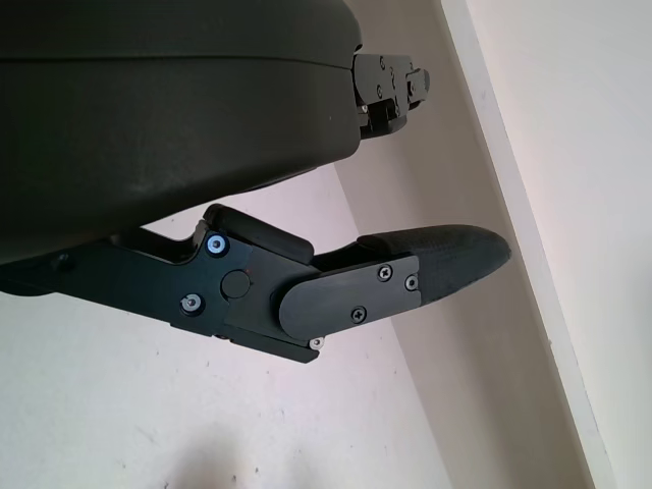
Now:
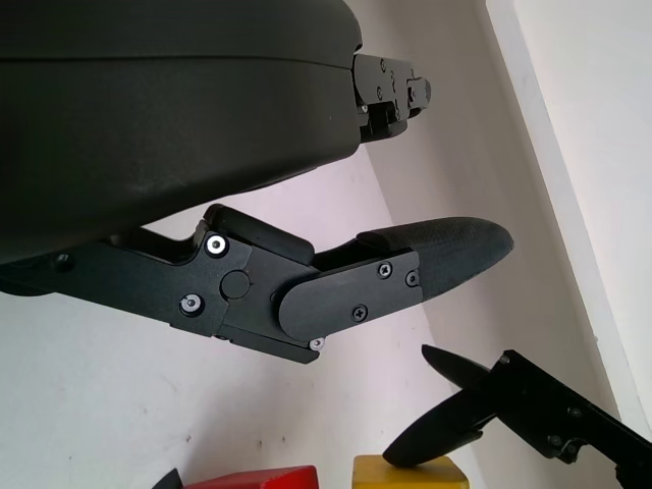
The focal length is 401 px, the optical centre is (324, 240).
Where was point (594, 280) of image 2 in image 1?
[548, 285]
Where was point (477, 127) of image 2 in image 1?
[440, 140]
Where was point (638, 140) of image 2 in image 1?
[587, 154]
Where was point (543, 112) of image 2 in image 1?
[501, 128]
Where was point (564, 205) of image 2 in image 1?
[521, 216]
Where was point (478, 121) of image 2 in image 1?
[440, 134]
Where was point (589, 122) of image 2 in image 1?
[543, 137]
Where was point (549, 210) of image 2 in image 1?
[507, 220]
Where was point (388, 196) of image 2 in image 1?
[356, 206]
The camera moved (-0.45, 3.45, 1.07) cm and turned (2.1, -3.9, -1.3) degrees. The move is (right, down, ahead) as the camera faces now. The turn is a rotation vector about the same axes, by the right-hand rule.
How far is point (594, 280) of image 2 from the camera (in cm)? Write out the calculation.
Same point in image 1: (548, 285)
Lens distortion: small
Without the rotation = (548, 285) rotated by (-2.1, 3.9, 1.3) degrees = (585, 308)
Shift in y = 308 − 280 = 28 px
Pixels from centre = 308 − 240 = 68 px
Depth = (focal length × move down − pixels from centre × move ahead) ÷ shift = (401 × 3.45 − 68 × 1.07) ÷ 28 = (1383.45 − 72.76) ÷ 28 = 1310.69 ÷ 28 = 46.8 cm
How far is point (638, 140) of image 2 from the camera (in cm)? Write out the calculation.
Same point in image 1: (587, 154)
Lens distortion: small
Without the rotation = (587, 154) rotated by (-2.1, 3.9, 1.3) degrees = (628, 172)
Shift in y = 172 − 140 = 32 px
Pixels from centre = 172 − 240 = -68 px
Depth = (focal length × move down − pixels from centre × move ahead) ÷ shift = (401 × 3.45 − (-68) × 1.07) ÷ 32 = (1383.45 − (-72.76)) ÷ 32 = 1456.21 ÷ 32 = 45.5 cm
